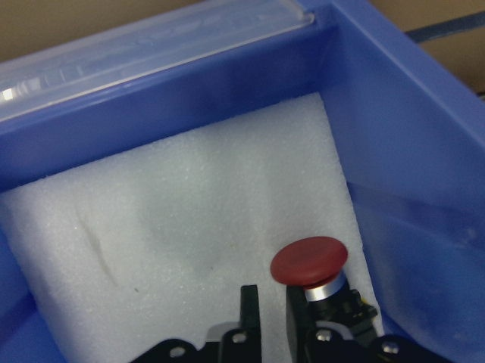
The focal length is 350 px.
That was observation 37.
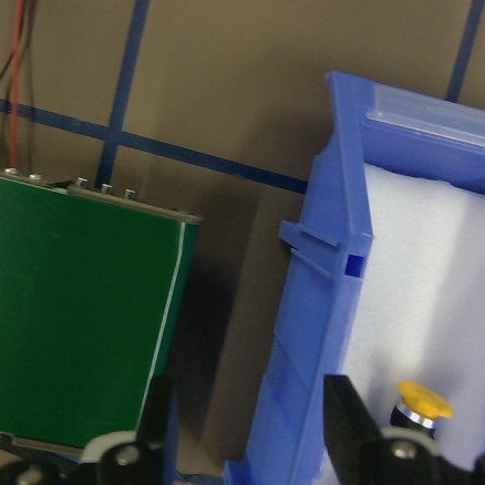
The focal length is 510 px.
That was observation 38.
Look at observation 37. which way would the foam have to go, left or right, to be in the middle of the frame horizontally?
Right.

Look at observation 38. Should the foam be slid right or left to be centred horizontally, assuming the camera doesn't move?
Left.

